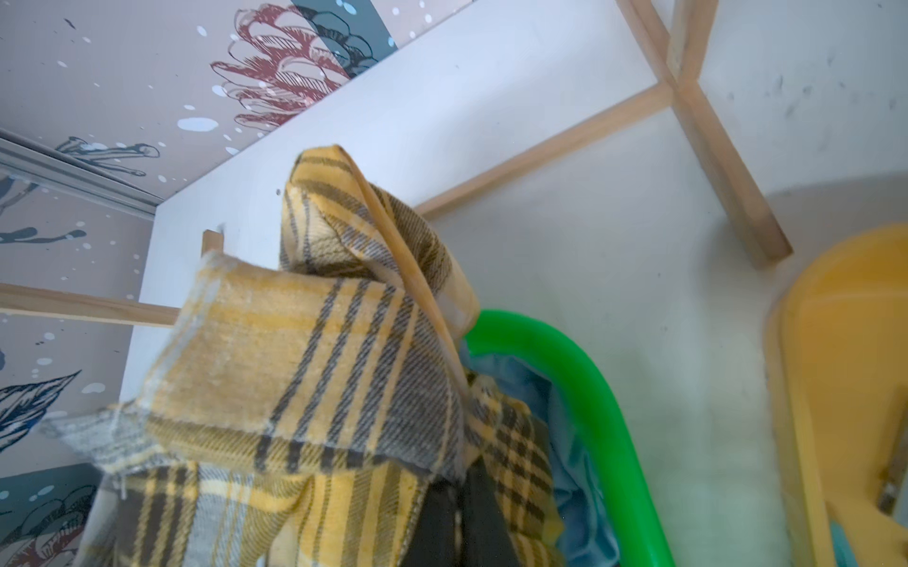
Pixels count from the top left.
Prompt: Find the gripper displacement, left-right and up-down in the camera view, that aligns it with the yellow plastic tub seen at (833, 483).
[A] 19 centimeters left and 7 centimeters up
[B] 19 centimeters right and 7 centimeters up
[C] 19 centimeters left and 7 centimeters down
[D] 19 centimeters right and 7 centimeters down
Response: D

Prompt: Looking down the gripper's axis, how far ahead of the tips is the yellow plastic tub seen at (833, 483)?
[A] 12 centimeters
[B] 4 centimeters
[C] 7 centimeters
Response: B

